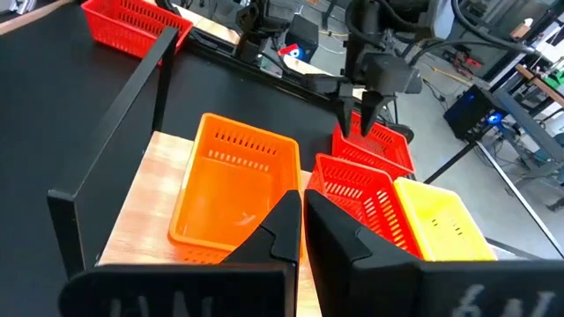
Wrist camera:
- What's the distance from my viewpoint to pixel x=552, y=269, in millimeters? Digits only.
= 34
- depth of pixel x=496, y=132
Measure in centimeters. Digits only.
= 346.8
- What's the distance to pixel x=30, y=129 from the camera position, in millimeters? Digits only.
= 340
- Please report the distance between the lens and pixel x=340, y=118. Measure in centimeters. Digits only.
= 44.8
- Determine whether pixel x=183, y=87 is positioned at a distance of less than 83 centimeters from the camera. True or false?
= true
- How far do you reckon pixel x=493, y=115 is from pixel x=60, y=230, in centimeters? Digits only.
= 394.2
